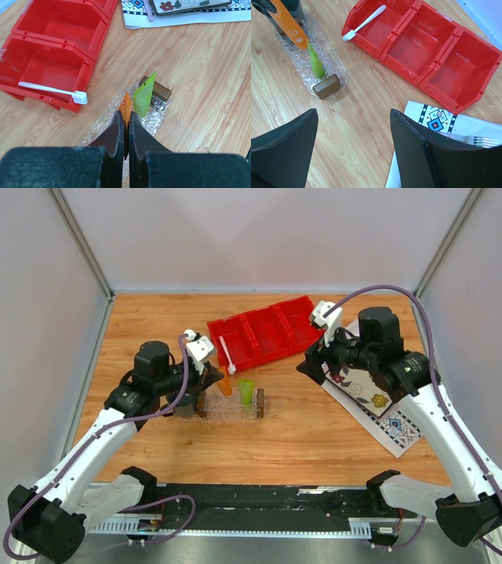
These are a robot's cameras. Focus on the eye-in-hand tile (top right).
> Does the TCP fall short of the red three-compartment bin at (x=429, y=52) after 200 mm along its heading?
yep
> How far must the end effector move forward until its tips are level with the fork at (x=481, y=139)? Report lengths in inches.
~3.8 in
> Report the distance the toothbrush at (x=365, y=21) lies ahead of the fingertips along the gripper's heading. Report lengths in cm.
~35.2 cm
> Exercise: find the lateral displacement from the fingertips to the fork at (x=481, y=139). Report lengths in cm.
right 32.2 cm
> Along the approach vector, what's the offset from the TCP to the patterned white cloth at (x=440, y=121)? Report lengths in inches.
~5.3 in
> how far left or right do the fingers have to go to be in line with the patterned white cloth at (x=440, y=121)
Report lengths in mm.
right 224 mm
